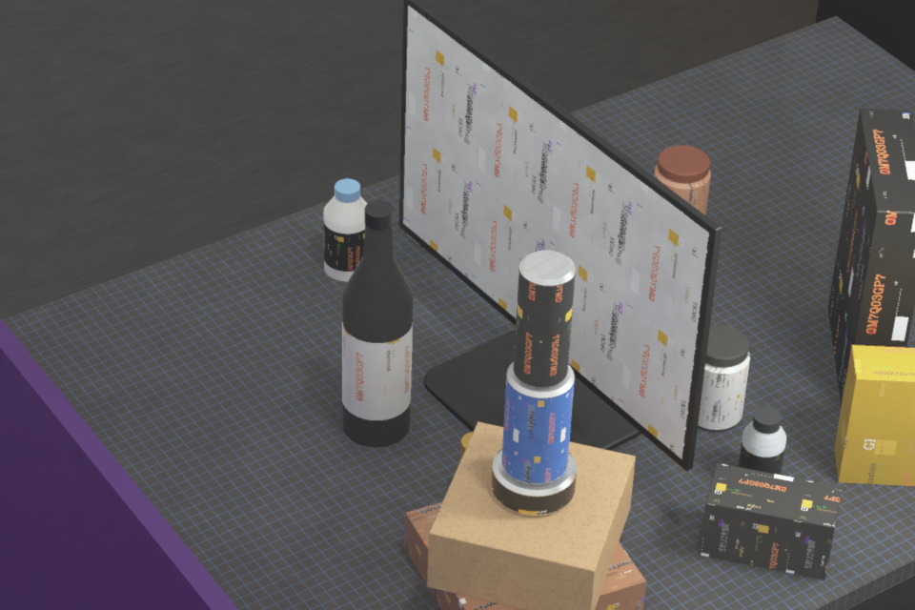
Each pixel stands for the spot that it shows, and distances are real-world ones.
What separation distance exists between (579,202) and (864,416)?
395 mm

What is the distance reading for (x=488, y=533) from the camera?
2.487 m

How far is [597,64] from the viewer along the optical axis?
4.597m

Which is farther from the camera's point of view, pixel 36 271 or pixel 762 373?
pixel 36 271

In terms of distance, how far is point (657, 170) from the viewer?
3.051m

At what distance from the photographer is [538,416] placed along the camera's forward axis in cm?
243.1

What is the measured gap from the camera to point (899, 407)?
267.8 centimetres

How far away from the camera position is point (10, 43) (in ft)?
15.059

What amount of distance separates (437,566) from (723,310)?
2.070 ft

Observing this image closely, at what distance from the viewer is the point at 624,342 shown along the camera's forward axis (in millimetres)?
2622

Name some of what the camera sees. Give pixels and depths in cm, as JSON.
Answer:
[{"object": "bottle", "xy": [763, 442], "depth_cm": 268.7}, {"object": "jar", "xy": [724, 377], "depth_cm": 275.5}]

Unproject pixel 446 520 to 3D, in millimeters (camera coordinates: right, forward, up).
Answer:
(-11, 2499, -215)

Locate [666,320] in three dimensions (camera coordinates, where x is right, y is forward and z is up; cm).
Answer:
(21.2, 254.3, -1.6)

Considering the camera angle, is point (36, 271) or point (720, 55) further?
point (720, 55)

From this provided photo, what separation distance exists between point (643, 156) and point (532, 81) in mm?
1350

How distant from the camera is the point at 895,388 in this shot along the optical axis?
8.731 feet

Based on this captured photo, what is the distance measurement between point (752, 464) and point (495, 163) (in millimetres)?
427
